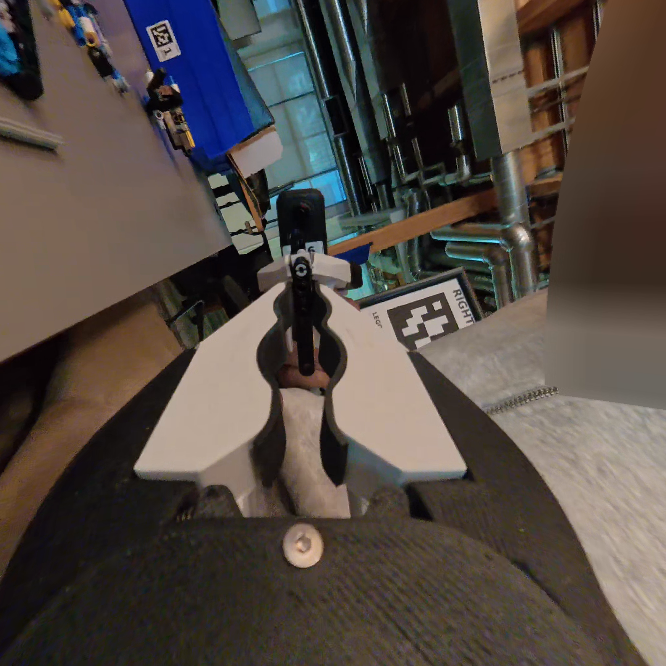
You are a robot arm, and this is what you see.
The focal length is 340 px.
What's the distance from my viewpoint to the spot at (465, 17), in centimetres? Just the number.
232
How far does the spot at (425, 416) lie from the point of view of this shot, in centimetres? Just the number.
8
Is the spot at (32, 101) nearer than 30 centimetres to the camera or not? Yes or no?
Yes
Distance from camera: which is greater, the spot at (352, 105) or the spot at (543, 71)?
spot at (352, 105)
